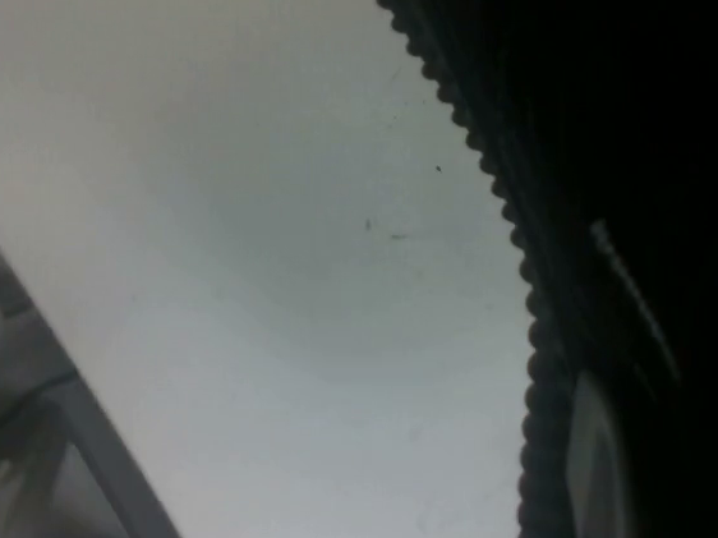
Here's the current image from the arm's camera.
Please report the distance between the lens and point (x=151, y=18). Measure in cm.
About 27.8 centimeters from the camera.

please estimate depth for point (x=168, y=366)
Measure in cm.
I'd estimate 29.3 centimeters.

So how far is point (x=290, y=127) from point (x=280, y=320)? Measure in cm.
It comes to 7.1 centimeters.

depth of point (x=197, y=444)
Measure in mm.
I'd say 294 millimeters.

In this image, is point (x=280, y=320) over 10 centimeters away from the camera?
Yes

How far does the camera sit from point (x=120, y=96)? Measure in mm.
Depth: 283 millimeters.

